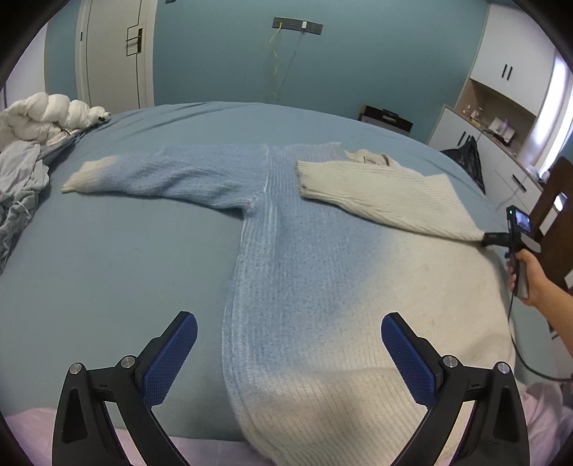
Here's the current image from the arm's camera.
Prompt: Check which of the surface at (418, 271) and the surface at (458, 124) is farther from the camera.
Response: surface at (458, 124)

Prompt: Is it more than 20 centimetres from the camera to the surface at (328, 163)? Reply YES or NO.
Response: YES.

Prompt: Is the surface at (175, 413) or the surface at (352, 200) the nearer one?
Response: surface at (175, 413)

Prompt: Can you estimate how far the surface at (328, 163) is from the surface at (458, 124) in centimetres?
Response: 178.2

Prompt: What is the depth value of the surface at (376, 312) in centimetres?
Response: 26.2

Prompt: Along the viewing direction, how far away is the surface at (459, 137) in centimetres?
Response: 126.6

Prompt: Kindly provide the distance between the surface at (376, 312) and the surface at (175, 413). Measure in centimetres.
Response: 26.2

